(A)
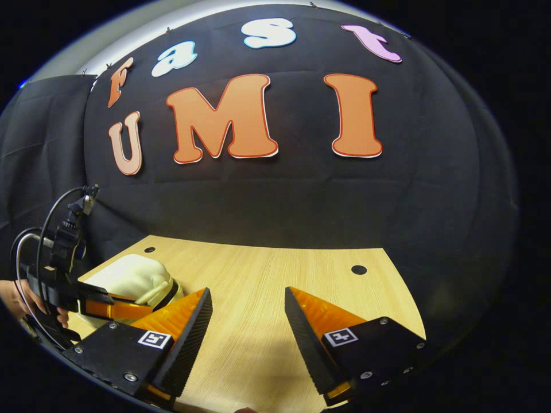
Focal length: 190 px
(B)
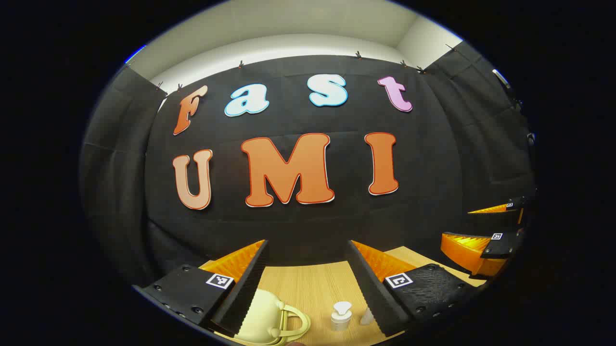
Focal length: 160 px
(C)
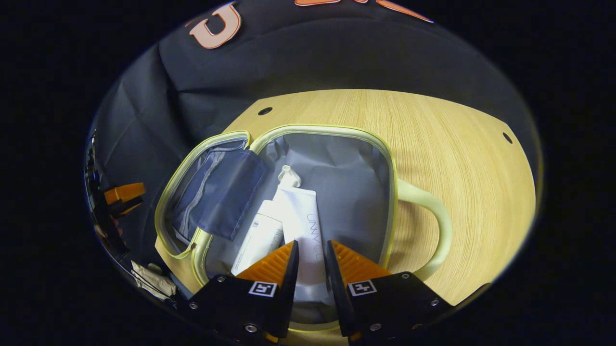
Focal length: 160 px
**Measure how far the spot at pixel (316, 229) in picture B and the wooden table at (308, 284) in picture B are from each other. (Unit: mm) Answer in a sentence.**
The real-world distance between the spot at pixel (316, 229) in picture B and the wooden table at (308, 284) in picture B is approximately 302 millimetres.

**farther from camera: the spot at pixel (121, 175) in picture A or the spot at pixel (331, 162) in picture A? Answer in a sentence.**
Between the spot at pixel (121, 175) in picture A and the spot at pixel (331, 162) in picture A, the object deeper in the scene is the spot at pixel (121, 175) in picture A.

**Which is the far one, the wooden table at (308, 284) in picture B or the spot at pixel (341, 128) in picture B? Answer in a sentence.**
Measured from the camera, the farther of the wooden table at (308, 284) in picture B and the spot at pixel (341, 128) in picture B is the spot at pixel (341, 128) in picture B.

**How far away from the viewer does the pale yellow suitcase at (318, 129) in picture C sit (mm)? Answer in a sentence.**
From the look of it, the pale yellow suitcase at (318, 129) in picture C is 224 millimetres from the camera.

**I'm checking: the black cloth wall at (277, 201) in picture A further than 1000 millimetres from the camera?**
No

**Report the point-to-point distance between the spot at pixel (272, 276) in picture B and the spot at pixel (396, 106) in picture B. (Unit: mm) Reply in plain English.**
Straight-line distance, the spot at pixel (272, 276) in picture B to the spot at pixel (396, 106) in picture B: 1243 millimetres.

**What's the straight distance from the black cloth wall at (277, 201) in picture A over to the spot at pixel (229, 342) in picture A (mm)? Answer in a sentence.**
The distance of the black cloth wall at (277, 201) in picture A from the spot at pixel (229, 342) in picture A is about 487 millimetres.

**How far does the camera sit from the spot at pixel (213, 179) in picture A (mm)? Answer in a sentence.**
From the lens, the spot at pixel (213, 179) in picture A is about 596 millimetres away.

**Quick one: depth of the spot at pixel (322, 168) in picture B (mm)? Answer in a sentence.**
The spot at pixel (322, 168) in picture B is at a depth of 672 millimetres.

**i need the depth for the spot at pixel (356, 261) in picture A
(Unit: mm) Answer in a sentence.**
The z-distance from the camera to the spot at pixel (356, 261) in picture A is 599 millimetres.

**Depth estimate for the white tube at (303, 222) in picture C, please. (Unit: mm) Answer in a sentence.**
Looking through the camera, the white tube at (303, 222) in picture C is about 177 millimetres away.

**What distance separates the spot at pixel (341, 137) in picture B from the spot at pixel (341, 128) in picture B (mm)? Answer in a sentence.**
The direct distance between the spot at pixel (341, 137) in picture B and the spot at pixel (341, 128) in picture B works out to 53 millimetres.

